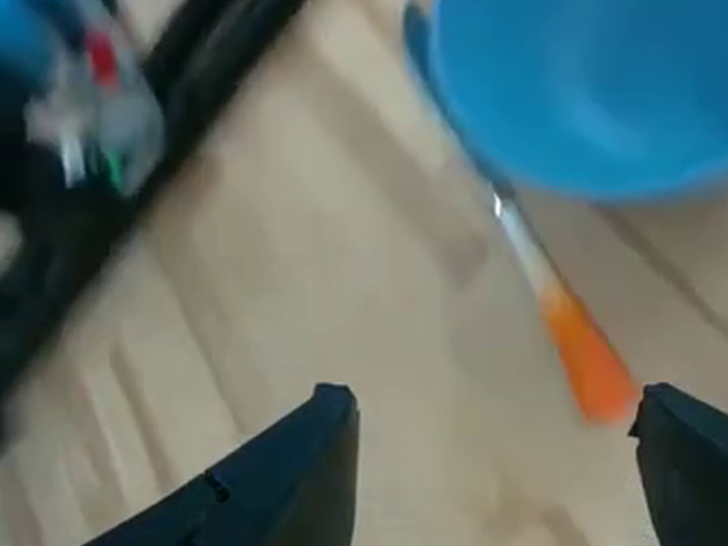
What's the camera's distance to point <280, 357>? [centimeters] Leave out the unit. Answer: 37.8
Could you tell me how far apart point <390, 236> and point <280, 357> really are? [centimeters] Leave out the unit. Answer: 8.8
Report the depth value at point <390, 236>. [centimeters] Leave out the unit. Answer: 34.8
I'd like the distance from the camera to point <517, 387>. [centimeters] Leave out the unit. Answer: 29.0
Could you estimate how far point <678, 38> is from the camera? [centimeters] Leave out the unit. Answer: 26.5
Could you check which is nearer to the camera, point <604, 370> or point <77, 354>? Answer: point <604, 370>
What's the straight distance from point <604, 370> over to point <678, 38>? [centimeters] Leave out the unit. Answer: 13.1
